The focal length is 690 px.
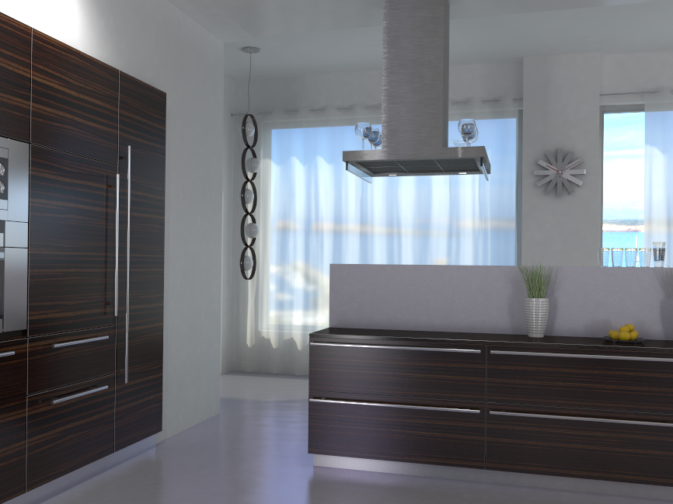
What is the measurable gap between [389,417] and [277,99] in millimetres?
4976

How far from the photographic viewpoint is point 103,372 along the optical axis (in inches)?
163

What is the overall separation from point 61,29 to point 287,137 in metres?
4.32

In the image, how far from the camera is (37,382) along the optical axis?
11.7 ft

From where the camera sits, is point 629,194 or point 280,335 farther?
point 280,335

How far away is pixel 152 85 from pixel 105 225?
1.21 m

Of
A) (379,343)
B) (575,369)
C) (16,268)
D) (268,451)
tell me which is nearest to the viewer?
(16,268)

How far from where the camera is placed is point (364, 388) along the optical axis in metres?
4.27

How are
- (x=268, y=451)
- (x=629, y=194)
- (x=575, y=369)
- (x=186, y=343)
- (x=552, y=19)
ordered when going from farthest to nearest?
(x=629, y=194)
(x=552, y=19)
(x=186, y=343)
(x=268, y=451)
(x=575, y=369)

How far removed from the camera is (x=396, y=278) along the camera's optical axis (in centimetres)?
471

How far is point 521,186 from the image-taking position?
7.54 m

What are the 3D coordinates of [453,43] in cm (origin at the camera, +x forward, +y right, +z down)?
(687, 115, -207)

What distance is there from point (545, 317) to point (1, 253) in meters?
3.10

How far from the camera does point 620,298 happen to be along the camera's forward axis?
4.34 m

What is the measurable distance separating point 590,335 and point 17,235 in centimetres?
340

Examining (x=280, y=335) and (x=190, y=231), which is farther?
(x=280, y=335)

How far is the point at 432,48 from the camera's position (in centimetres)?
475

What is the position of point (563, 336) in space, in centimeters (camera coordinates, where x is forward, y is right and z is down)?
(439, 144, 54)

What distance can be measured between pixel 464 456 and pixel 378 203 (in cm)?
406

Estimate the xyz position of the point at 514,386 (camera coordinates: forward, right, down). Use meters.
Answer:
(4.04, 1.04, 0.79)

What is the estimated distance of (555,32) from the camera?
654 cm

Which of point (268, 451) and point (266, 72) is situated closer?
point (268, 451)

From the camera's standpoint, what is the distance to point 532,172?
727 cm
